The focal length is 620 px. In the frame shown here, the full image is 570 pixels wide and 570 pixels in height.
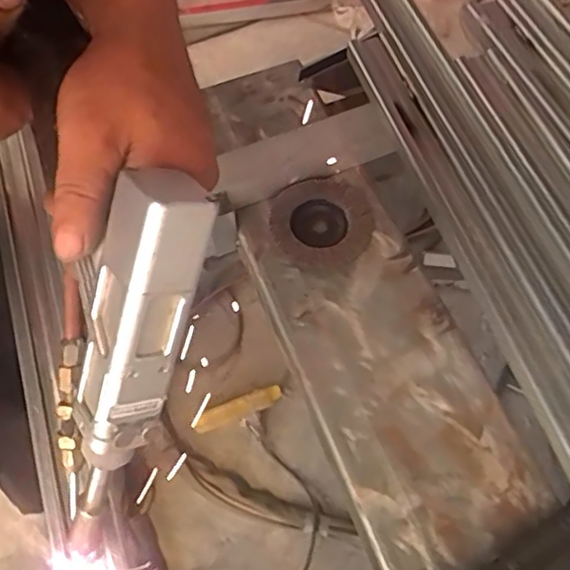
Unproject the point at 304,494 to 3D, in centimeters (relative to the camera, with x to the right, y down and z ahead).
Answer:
(3.4, 38.3, 115.7)

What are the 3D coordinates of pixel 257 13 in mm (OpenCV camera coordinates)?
(-86, -847, 1866)

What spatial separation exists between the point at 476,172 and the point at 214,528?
35.07 inches

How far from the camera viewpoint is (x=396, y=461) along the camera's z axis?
0.507 metres

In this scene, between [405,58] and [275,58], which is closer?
[405,58]

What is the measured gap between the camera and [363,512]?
0.488 m

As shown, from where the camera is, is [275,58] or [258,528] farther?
[275,58]

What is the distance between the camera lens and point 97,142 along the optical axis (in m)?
0.270

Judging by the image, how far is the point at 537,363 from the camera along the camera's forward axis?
0.414 m

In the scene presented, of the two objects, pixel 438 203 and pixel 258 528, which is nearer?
pixel 438 203

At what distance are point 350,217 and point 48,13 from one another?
1.110 ft

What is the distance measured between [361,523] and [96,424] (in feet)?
0.912

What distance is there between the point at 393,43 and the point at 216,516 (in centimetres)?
89.6

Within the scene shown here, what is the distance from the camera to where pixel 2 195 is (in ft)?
1.586

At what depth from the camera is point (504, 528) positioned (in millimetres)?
490

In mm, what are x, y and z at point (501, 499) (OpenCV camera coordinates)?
(167, 165, 494)

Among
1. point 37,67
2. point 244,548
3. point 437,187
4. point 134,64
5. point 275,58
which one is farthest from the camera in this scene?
point 275,58

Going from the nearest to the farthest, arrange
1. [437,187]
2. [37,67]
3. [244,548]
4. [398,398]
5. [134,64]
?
1. [134,64]
2. [37,67]
3. [437,187]
4. [398,398]
5. [244,548]

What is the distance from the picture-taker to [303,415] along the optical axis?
1206 mm

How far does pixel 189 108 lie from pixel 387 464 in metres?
0.338

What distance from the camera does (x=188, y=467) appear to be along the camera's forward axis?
1.158 metres

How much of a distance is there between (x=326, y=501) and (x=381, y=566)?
684 millimetres

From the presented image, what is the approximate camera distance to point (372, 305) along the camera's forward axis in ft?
1.858
